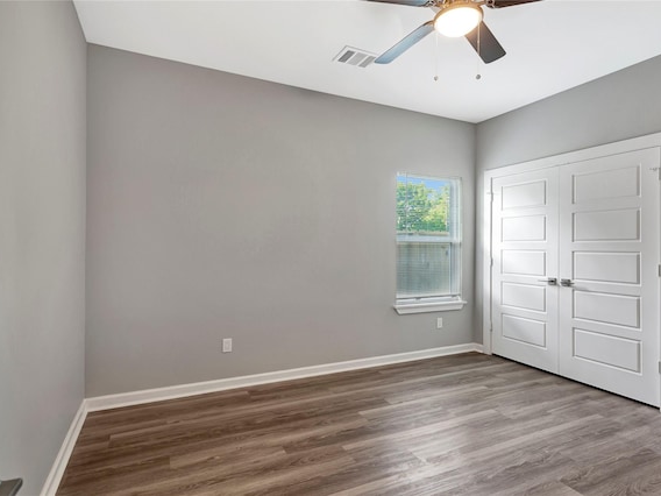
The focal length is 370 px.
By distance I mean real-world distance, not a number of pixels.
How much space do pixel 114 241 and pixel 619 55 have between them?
4.40m

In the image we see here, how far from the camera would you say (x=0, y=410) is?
1347 millimetres

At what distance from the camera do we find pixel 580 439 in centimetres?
254

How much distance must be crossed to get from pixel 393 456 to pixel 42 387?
1.96m

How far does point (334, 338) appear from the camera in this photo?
3920mm

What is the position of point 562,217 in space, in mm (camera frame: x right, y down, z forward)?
(2341, -310, 3721)

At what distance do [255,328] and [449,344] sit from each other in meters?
2.45

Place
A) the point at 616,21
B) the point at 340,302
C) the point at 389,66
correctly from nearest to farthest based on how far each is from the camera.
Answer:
the point at 616,21 → the point at 389,66 → the point at 340,302

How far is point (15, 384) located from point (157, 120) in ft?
7.71

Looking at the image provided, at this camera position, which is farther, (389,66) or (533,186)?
(533,186)

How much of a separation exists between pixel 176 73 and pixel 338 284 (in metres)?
2.45

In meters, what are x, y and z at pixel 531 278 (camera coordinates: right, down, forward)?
(2.20, 0.34, 4.06)

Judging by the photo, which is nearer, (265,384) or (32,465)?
(32,465)

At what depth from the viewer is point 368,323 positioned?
4.10 metres

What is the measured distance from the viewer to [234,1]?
2.46 metres

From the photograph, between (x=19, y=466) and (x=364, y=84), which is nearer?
(x=19, y=466)

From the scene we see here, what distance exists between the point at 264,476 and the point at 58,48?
2689 mm

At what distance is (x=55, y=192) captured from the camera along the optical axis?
2.07 m

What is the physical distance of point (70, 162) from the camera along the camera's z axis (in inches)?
96.2

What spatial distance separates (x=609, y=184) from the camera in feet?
11.0

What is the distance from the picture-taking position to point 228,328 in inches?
136

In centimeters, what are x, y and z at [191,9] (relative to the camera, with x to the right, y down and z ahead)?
(-94, -161, 256)

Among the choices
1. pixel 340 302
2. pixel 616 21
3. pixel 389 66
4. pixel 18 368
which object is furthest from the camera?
pixel 340 302
